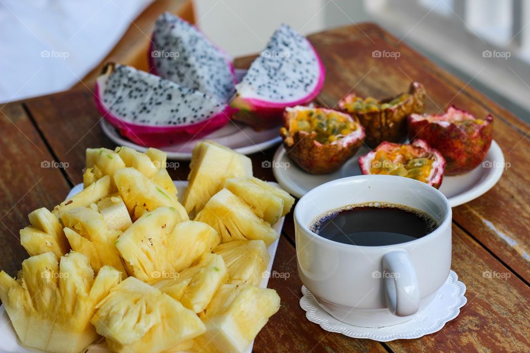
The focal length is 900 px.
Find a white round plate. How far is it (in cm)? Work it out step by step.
Pixel: (350, 169)
Opposite edges: (274, 172), (499, 177)
Span in the image = √((499 − 274)² + (177 − 172)²) = 225 px
True span ≈ 15.7 cm
Depth = focal length × true span / span in the image = 900 × 15.7 / 225 = 62.8 cm
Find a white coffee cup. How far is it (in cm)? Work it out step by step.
Pixel: (375, 266)
Opposite edges: (296, 251), (450, 256)
Span in the image = √((450 − 296)² + (256 − 251)²) = 154 px
True span ≈ 8.3 cm
Depth = focal length × true span / span in the image = 900 × 8.3 / 154 = 48.5 cm
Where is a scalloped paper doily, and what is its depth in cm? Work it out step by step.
Pixel: (402, 330)
Opposite edges: (309, 320), (467, 300)
Span in the image = √((467 − 309)² + (320 − 300)²) = 159 px
True span ≈ 8.9 cm
Depth = focal length × true span / span in the image = 900 × 8.9 / 159 = 50.4 cm
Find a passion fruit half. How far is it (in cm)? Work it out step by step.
Pixel: (405, 161)
Opposite edges: (359, 157), (445, 165)
Span in the image = √((445 − 359)² + (165 − 157)²) = 86 px
True span ≈ 5.9 cm
Depth = focal length × true span / span in the image = 900 × 5.9 / 86 = 61.7 cm
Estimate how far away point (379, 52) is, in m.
0.851
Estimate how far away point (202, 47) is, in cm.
83.1
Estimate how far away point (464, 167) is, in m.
0.623
